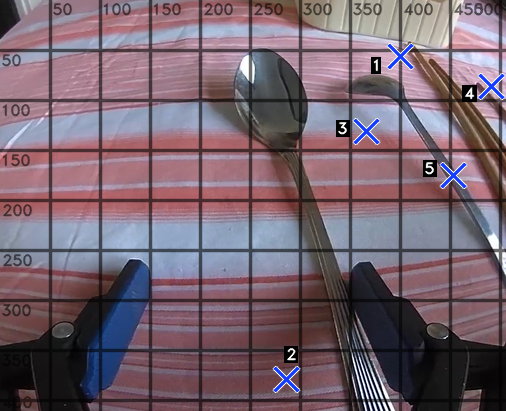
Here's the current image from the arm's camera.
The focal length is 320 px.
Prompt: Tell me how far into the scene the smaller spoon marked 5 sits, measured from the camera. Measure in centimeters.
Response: 14.9 centimeters

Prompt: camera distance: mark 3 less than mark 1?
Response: yes

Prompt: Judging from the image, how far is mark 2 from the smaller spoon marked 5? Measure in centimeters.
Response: 13.4 centimeters

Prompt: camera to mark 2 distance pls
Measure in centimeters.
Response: 9.8 centimeters

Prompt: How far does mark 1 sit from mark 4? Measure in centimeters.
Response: 9.7 centimeters

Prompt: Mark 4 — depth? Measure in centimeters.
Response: 21.1 centimeters

